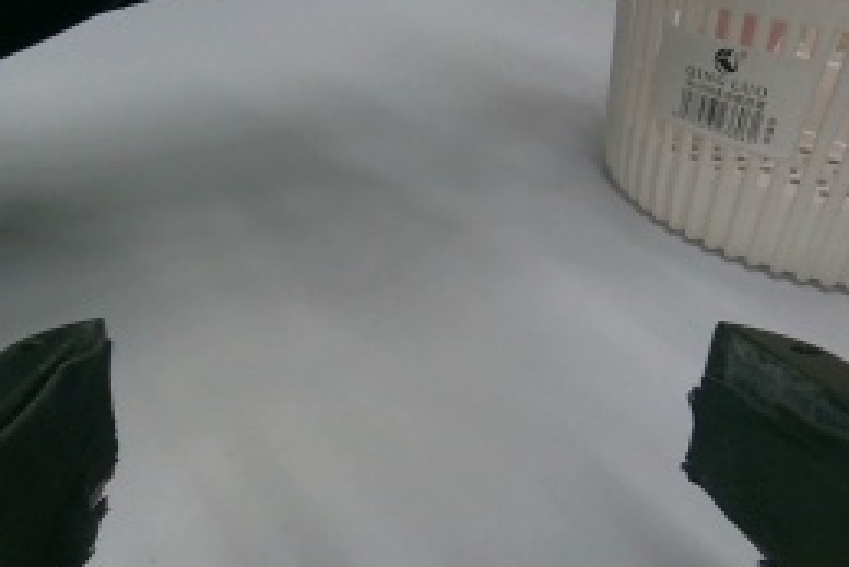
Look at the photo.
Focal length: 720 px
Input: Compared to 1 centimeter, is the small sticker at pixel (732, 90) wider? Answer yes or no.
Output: Yes
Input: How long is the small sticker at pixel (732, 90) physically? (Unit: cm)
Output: 4.7
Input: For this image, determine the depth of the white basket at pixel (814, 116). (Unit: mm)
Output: 197
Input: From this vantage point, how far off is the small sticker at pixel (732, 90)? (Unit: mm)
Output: 211
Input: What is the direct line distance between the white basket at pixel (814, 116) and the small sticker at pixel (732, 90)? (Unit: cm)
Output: 2.3
